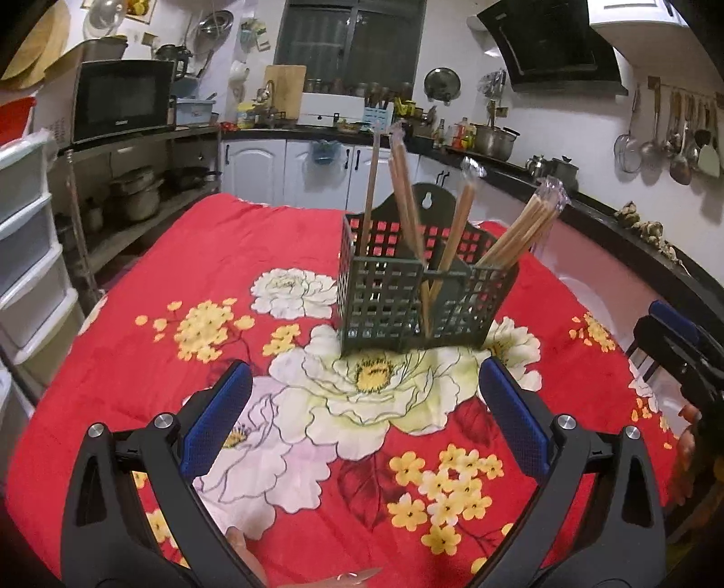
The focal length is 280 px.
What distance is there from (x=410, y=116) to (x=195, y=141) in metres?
1.55

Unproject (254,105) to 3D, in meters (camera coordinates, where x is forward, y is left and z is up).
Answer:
(1.639, 0.792, 1.360)

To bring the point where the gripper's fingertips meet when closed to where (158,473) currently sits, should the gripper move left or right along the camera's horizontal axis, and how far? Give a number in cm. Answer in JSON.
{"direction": "left", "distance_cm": 4.9}

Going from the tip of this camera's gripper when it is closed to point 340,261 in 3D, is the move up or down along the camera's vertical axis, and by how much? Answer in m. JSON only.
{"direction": "up", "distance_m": 0.062}

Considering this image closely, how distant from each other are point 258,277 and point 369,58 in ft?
7.58

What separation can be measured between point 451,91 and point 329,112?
3.284ft

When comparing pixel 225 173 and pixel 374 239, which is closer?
pixel 374 239

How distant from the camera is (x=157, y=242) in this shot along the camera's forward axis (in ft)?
1.34

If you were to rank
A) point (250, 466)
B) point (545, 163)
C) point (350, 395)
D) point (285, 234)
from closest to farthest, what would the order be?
1. point (250, 466)
2. point (350, 395)
3. point (285, 234)
4. point (545, 163)

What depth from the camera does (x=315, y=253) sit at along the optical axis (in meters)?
0.44

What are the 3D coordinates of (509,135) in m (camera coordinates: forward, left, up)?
(1.131, -0.763, 0.783)

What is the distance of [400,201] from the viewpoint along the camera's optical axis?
261mm

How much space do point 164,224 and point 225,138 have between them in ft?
2.23

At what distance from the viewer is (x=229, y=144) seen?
56.18 inches

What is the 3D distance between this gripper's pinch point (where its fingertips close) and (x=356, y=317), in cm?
12.7

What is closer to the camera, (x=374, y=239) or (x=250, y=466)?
(x=250, y=466)

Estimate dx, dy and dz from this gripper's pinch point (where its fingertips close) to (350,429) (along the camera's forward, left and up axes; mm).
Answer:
(71, 8, -77)

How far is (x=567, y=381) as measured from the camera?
260 millimetres

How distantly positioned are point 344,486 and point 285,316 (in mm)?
195

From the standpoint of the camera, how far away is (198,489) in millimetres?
131

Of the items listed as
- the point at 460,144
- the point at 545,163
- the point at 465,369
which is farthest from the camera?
the point at 460,144

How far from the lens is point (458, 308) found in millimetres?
273

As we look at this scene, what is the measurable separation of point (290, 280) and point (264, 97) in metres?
1.76

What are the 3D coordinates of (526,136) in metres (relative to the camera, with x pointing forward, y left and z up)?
(1.287, -0.994, 0.913)

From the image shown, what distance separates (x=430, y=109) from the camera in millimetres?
1840

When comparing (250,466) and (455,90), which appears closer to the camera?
(250,466)

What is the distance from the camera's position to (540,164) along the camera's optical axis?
1002mm
